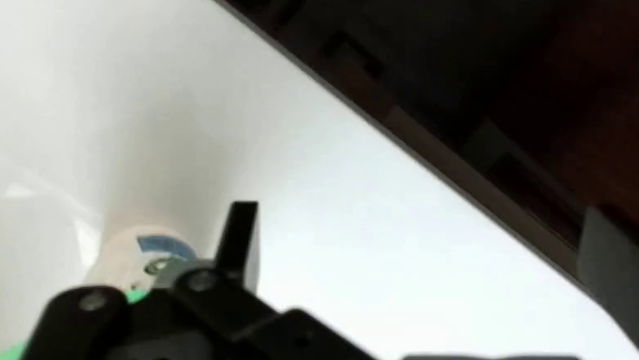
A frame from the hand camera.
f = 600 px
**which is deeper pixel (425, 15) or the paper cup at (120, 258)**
pixel (425, 15)

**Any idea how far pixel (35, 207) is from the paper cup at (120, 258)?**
2.6 in

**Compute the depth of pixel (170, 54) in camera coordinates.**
12.2 in

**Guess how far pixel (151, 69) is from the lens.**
12.2 in

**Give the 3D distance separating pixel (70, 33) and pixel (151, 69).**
1.7 in

